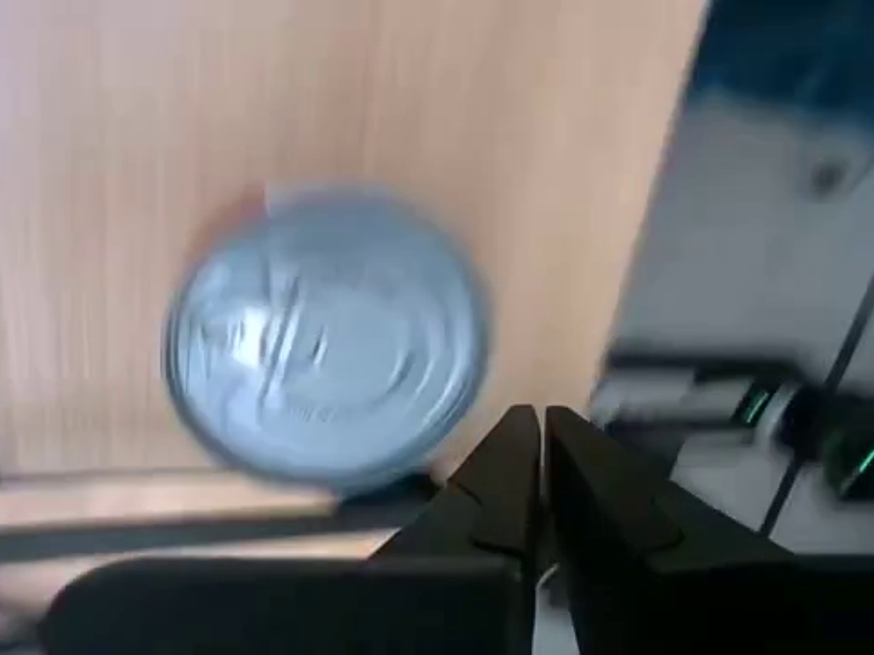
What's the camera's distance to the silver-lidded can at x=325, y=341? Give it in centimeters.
15.3
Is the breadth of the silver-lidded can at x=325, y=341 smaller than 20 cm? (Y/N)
Y
